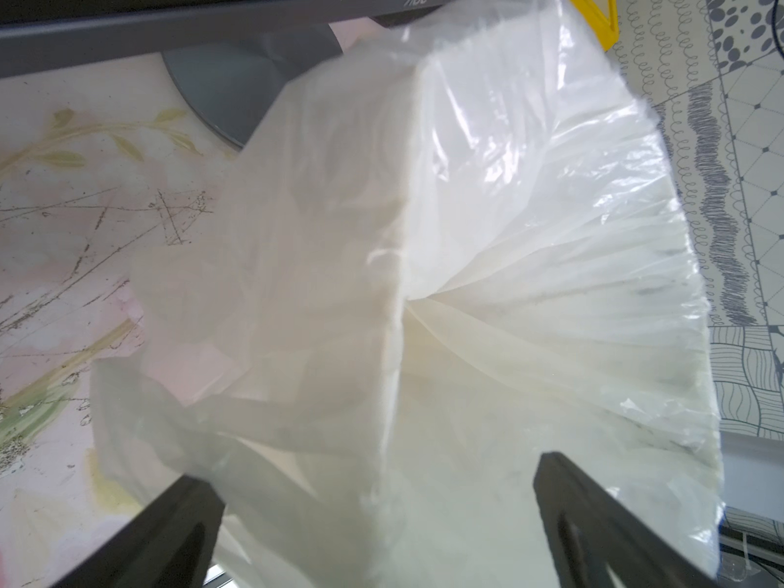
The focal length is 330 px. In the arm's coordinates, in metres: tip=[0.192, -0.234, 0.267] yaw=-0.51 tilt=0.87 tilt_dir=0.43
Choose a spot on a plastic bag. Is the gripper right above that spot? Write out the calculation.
Plastic bag: pixel (431, 309)
Spot straight below the gripper: (224, 396)
Gap right in the image ≈ 0.134 m
Gap up in the image ≈ 0.068 m
Image right, in the arm's axes = (cos(yaw), sin(yaw)) = (cos(-0.51), sin(-0.51)) = (0.873, -0.488)
Image up, in the arm's axes = (-sin(yaw), cos(yaw)) = (0.488, 0.873)
Move = gap right × image right + gap up × image up = 0.134 × (0.873, -0.488) + 0.068 × (0.488, 0.873) = (0.150, -0.006) m
Goal = tip + move = (0.192, -0.234) + (0.150, -0.006) = (0.342, -0.240) m
Distance to move = √(0.150² + (-0.006)²) = 0.150 m
Lined up (within 0.02 m)? 0.150 ≥ 0.02, so no
